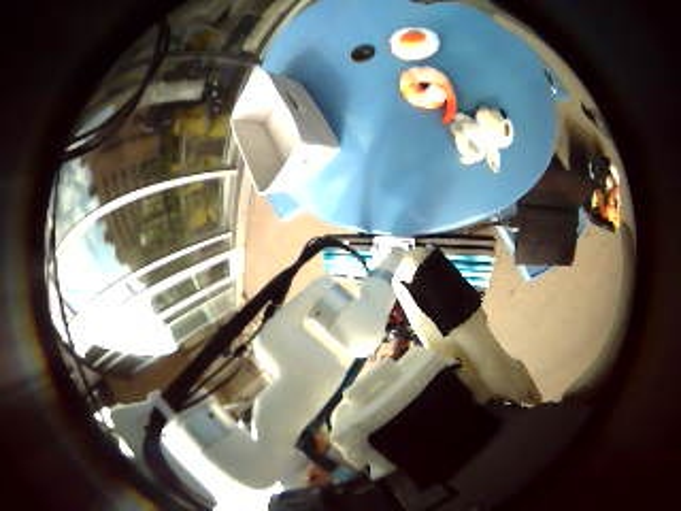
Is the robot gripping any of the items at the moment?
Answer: No, nothing appears to be held.
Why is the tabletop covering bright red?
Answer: It isn't red; it's blue.
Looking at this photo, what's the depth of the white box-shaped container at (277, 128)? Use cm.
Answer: 48.0 cm
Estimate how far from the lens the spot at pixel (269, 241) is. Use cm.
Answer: 219.2 cm
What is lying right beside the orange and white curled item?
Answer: A small white object with several rounded parts lies next to it.
